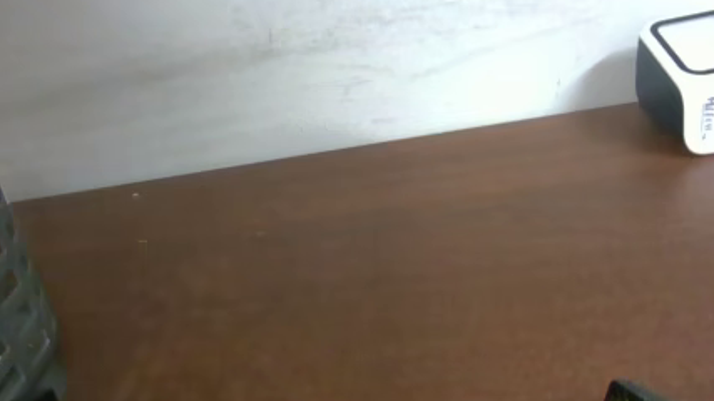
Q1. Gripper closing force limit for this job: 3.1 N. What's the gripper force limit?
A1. 3.1 N

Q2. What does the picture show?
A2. A brown wooden tabletop against a scuffed white wall, with a rounded black and white object at the upper right and part of a grey lattice-patterned object at the left edge.

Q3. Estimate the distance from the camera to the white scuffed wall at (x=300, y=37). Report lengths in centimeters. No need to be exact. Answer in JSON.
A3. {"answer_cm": 59}

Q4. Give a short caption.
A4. A mostly bare brown surface with a few objects at its edges.

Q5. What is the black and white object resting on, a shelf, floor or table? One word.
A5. Table

